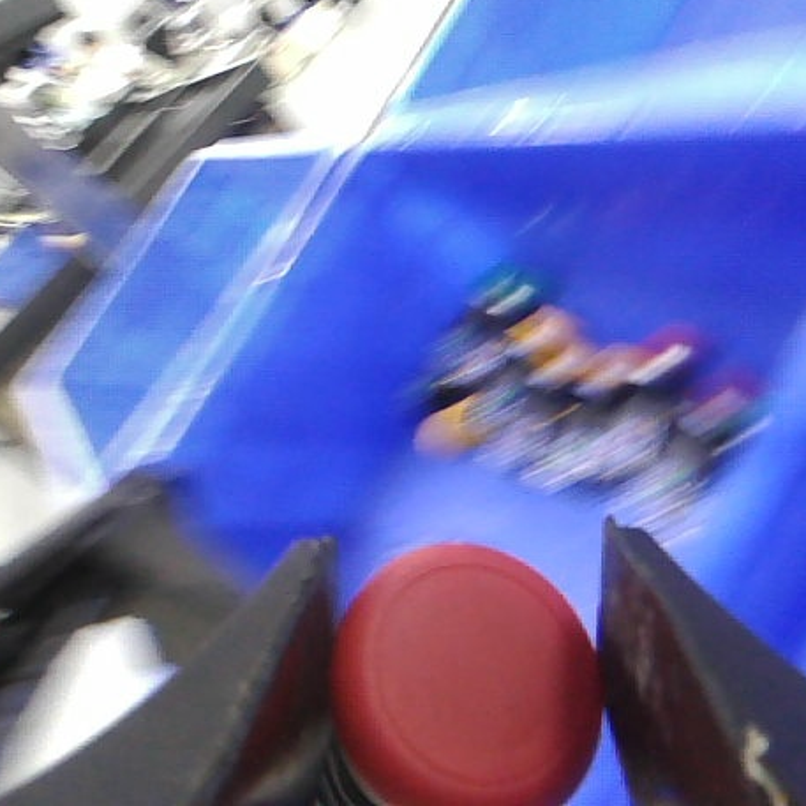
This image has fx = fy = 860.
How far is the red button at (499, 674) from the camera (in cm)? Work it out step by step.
True span ≈ 3.4 cm
Opposite edges: (330, 674), (598, 674)
Span in pixels = 598 - 330 = 268 px
Distance = focal length × true span / span in pixels = 860 × 3.4 / 268 = 10.9 cm
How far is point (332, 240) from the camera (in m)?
0.56
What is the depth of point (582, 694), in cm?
10.8
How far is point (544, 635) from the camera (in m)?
0.11
